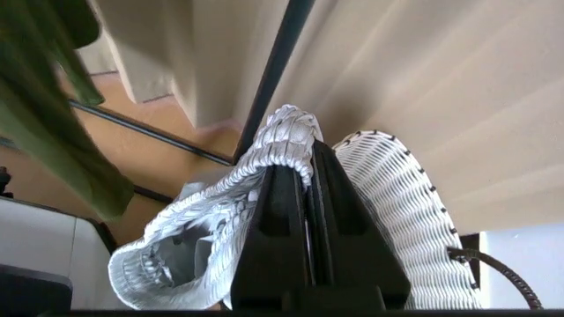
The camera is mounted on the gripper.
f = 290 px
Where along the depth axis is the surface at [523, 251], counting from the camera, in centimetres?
75.9cm from the camera.
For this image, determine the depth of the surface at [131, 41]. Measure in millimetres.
Close to 593mm.
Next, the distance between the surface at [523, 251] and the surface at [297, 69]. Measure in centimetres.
My estimate is 78.5cm.
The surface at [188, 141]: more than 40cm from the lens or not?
yes
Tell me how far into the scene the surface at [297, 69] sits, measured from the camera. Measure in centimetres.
Estimated at 56.2cm.
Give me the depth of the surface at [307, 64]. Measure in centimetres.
I'd say 54.5cm.
